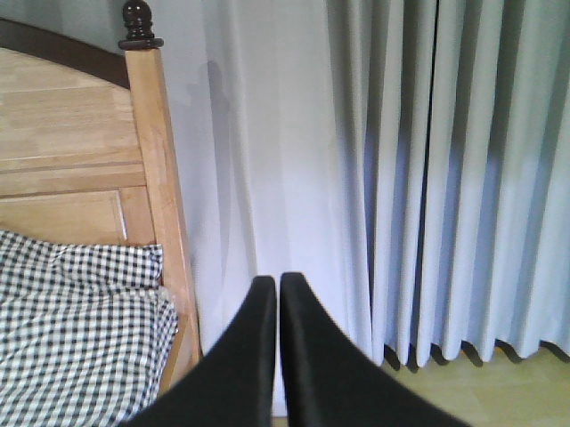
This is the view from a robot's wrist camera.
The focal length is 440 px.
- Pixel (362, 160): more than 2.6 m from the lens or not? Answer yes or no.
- no
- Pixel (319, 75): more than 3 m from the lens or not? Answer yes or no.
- no
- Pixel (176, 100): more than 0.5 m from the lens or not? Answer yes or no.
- yes
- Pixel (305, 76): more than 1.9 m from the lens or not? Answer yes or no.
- no
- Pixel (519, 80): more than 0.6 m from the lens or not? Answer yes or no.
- yes
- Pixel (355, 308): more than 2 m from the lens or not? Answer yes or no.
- no
